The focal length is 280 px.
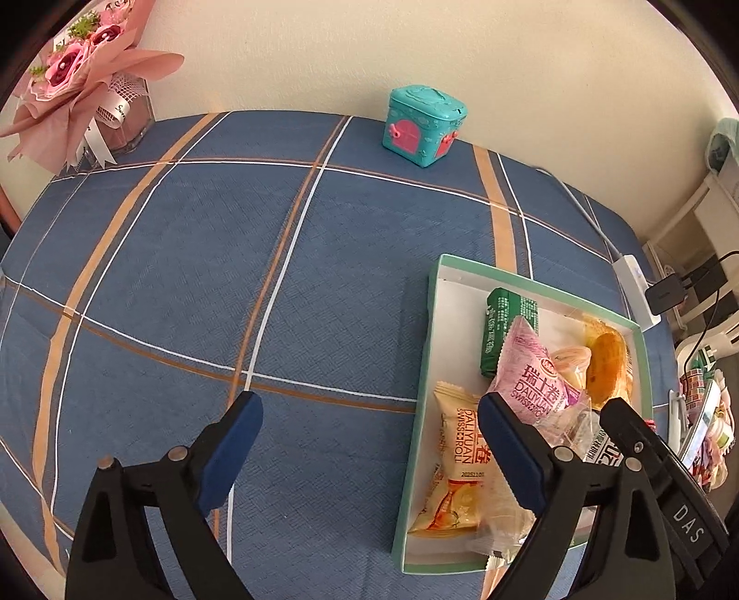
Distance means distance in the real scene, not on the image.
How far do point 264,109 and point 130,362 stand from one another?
1.300 feet

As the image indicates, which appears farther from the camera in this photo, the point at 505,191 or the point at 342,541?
the point at 505,191

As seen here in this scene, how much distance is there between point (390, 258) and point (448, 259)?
0.049 meters

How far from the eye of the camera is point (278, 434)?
170mm

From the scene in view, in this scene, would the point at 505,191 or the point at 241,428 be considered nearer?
the point at 241,428

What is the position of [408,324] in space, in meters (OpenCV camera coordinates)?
(0.031, 0.005, 0.215)

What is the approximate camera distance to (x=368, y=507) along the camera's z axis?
15.7 centimetres

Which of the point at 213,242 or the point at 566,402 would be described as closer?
the point at 566,402

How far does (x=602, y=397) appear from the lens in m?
0.188

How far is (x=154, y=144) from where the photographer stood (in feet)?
0.925

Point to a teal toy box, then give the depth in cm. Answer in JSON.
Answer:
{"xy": [423, 124], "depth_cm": 25.3}

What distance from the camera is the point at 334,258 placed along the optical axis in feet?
0.753

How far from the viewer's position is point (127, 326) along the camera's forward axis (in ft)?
0.583

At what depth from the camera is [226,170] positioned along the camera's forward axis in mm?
260

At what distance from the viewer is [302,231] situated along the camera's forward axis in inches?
9.30

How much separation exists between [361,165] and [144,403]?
31.4cm

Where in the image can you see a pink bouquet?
(78,78)

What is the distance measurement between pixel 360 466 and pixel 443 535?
2.88 inches

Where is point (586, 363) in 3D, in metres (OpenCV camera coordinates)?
(0.179, 0.038, 0.180)
